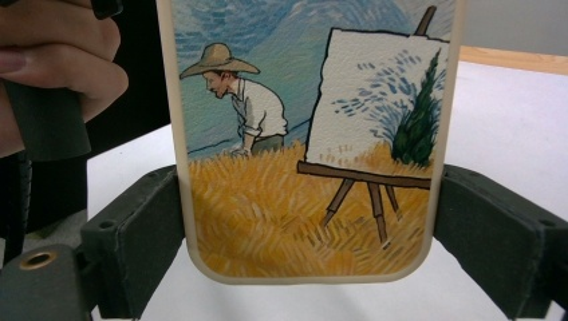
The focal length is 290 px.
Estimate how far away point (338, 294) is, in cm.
18.4
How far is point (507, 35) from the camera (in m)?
1.229
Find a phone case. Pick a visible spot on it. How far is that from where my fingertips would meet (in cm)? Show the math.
Where the fingertips would meet: at (306, 177), depth ≈ 11.2 cm
Phone case: at (310, 80), depth ≈ 7.2 cm
Ahead = object depth − fingertip depth = 7.2 − 11.2 = -4.0 cm
Right of the fingertips ≈ -0.2 cm
Down from the fingertips ≈ -2.6 cm
Straight-line distance = √(ahead² + right² + down²) = √((-4.0)² + (-0.2)² + (-2.6)²) = 4.8 cm
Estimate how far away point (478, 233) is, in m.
0.072
